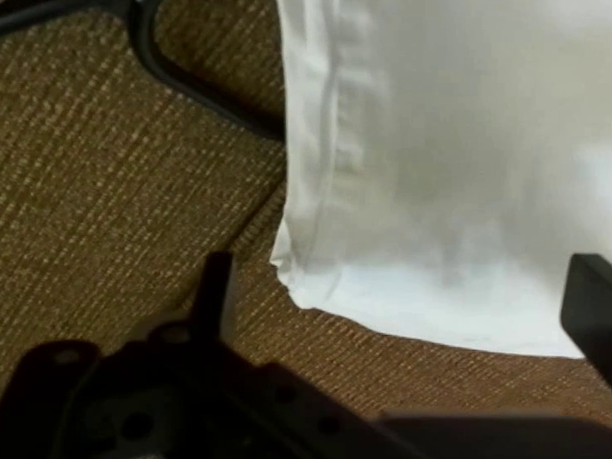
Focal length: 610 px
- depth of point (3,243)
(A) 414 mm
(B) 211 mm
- (B) 211 mm
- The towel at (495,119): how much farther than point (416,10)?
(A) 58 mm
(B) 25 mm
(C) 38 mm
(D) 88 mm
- (B) 25 mm
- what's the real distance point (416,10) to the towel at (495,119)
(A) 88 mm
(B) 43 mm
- (B) 43 mm
